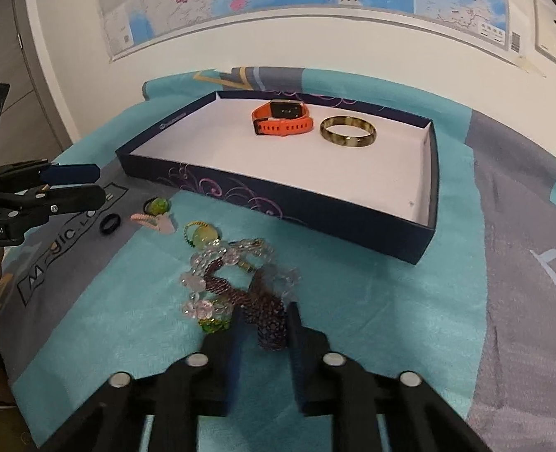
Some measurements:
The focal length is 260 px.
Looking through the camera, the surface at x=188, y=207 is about 19.6 cm away.
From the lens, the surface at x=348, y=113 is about 27.2 cm away.
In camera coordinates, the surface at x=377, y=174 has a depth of 20.7 cm.
